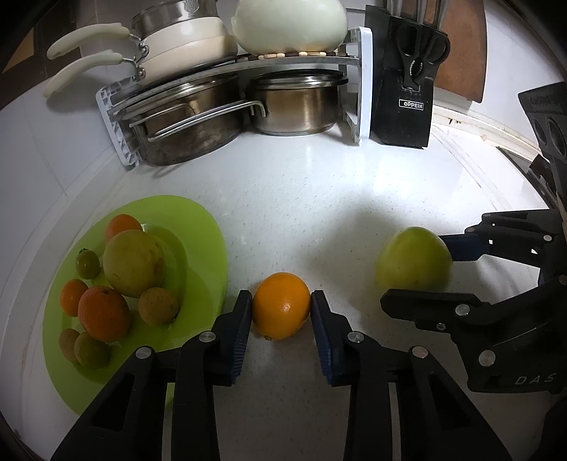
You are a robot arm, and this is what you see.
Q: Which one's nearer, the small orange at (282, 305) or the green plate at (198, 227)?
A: small orange
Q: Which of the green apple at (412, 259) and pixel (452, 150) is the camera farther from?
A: pixel (452, 150)
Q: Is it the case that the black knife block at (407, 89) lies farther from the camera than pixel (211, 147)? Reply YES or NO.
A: NO
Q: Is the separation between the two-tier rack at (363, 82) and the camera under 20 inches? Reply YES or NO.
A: YES
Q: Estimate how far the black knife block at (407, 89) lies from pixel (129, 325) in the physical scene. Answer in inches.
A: 15.9
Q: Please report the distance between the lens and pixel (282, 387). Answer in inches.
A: 4.0
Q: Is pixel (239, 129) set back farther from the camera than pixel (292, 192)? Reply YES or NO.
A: YES
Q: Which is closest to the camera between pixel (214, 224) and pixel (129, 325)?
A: pixel (129, 325)
